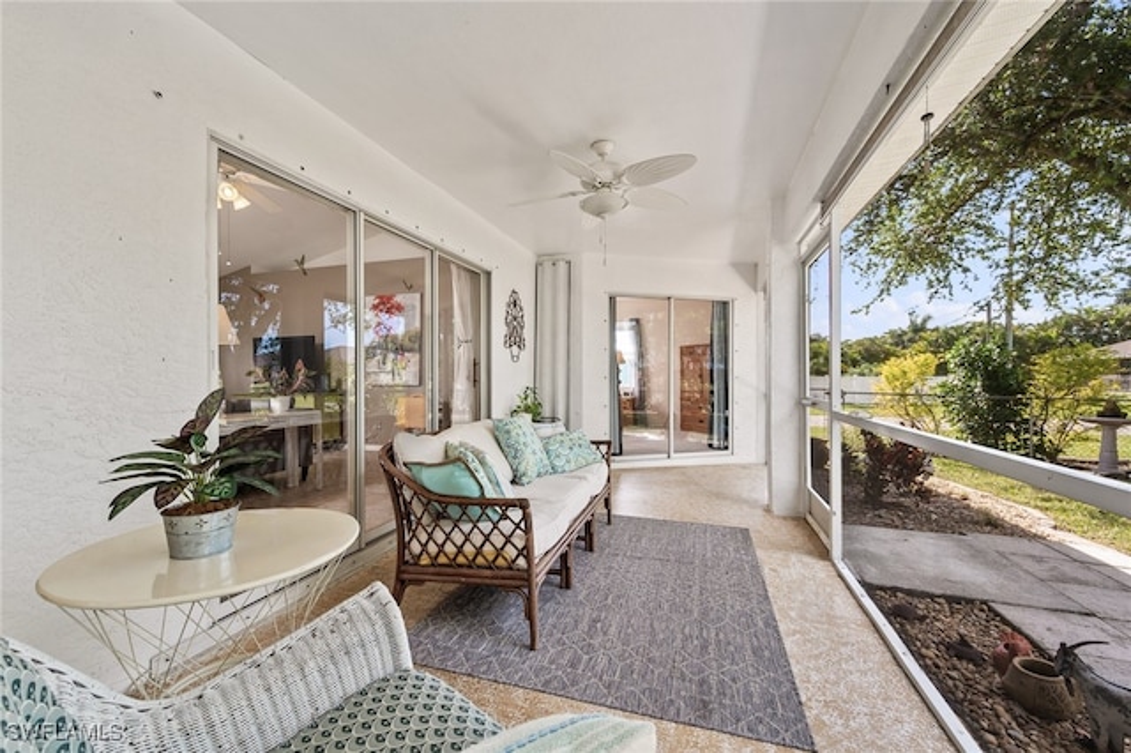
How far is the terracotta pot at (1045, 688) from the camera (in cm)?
128.0
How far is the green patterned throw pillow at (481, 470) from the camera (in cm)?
226.0
